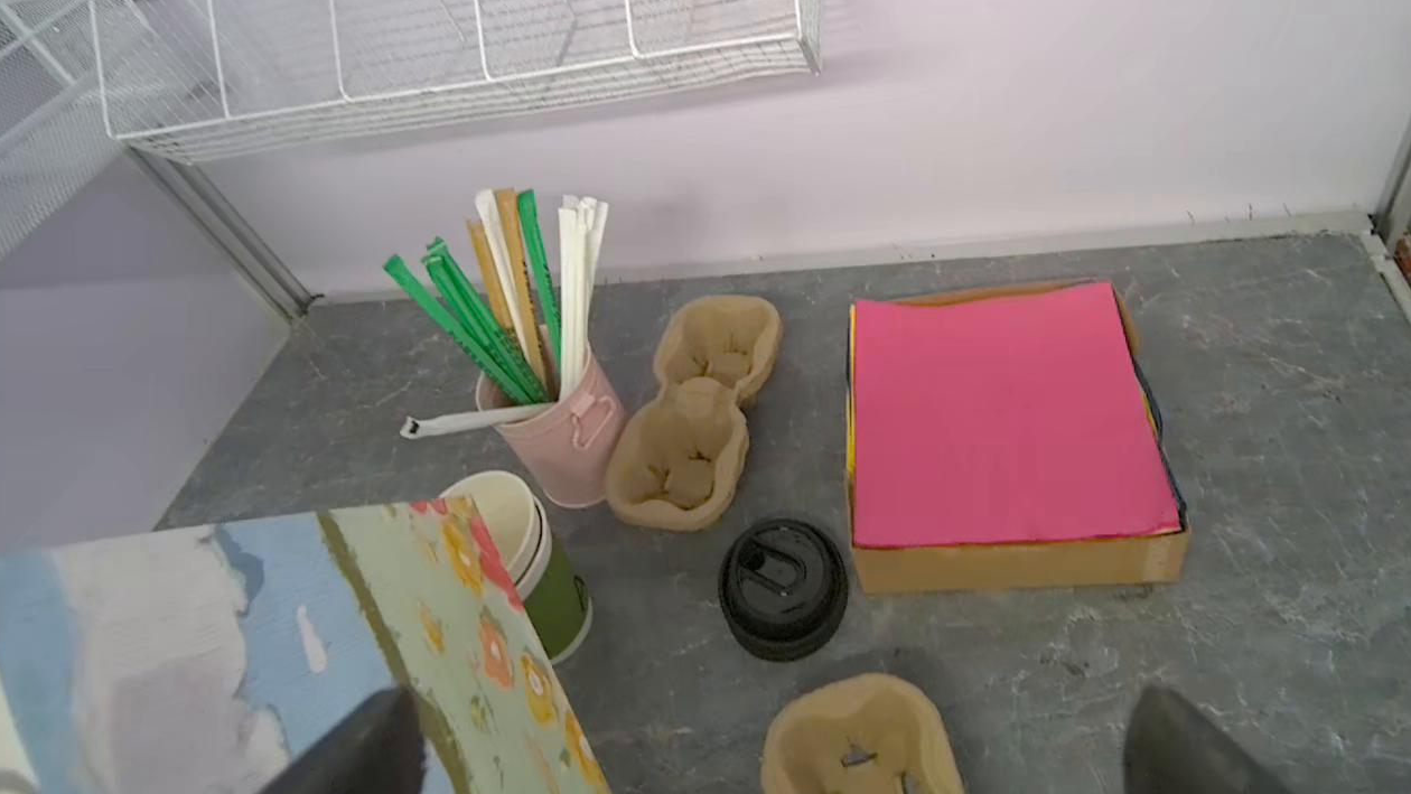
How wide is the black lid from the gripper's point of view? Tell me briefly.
About 0.086m across.

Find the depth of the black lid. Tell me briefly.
Its depth is about 0.522m.

